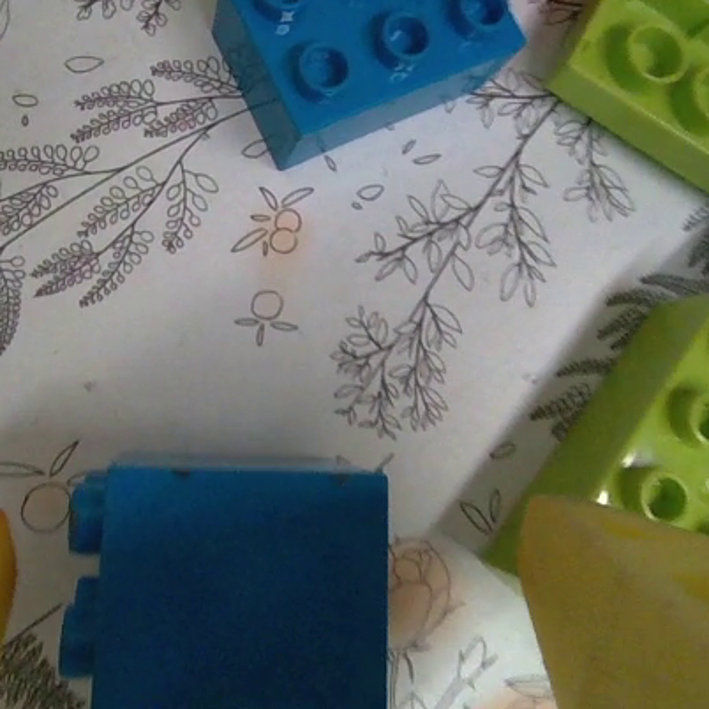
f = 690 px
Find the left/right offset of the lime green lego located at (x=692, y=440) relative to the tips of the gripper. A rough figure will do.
right 7 cm
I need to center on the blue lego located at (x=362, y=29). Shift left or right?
right
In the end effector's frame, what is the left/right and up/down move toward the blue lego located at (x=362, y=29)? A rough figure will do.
right 2 cm; up 6 cm
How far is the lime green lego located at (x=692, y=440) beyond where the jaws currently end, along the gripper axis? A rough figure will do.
approx. 2 cm
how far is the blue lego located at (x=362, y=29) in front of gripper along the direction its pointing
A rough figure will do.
approx. 6 cm
